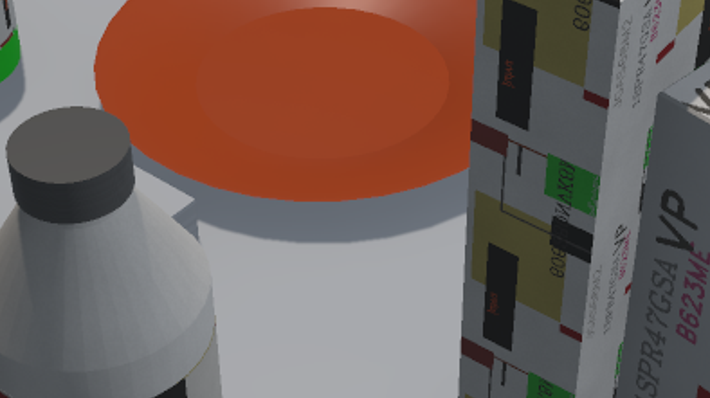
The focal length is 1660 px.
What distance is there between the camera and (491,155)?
0.441 m

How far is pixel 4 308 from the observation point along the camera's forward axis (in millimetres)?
421

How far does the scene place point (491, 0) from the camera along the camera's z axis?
411 mm

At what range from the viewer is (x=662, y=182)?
1.406 ft
